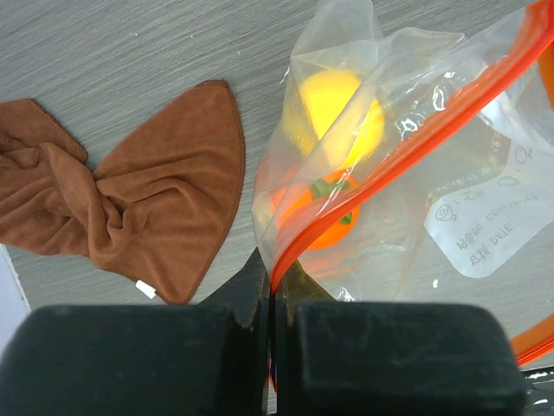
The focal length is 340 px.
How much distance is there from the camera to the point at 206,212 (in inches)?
15.13

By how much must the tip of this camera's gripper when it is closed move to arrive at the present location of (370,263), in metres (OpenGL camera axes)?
(0.104, -0.041, -0.219)

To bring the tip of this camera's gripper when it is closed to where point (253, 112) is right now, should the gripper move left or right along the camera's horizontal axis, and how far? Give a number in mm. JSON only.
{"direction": "left", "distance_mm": 24}

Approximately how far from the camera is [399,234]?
1.177 ft

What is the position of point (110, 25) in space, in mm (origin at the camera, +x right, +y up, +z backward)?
(-188, 207, -377)

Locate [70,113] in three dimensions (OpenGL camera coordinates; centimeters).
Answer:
(-24.8, 11.5, -40.3)

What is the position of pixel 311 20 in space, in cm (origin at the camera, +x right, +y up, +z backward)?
(3.4, 19.0, -33.9)

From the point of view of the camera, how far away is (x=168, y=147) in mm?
379

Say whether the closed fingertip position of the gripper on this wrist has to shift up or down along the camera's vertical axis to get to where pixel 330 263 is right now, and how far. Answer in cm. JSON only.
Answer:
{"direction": "down", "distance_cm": 4.3}

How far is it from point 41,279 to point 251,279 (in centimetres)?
46.9

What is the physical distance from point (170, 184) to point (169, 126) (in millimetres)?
64

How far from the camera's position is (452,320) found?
0.110 feet

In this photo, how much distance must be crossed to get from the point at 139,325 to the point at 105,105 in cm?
42.7

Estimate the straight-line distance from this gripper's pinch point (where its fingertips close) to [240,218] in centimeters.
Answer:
23.9

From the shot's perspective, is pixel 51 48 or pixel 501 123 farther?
pixel 51 48

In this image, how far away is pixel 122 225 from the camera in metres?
0.378

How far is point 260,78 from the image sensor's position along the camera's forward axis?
357 millimetres

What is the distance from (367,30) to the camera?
32.6cm

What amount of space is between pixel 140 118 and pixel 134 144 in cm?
3.2

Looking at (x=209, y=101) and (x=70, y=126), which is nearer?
(x=209, y=101)

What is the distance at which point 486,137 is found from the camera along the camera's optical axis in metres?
0.327

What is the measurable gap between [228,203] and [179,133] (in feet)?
0.309

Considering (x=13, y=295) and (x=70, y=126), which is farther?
(x=13, y=295)

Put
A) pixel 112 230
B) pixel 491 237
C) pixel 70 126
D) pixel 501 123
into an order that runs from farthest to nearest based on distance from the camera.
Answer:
pixel 70 126
pixel 112 230
pixel 491 237
pixel 501 123

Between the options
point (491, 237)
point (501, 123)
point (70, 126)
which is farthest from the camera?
point (70, 126)

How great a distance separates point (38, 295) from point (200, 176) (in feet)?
0.953

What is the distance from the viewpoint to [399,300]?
37.0 centimetres
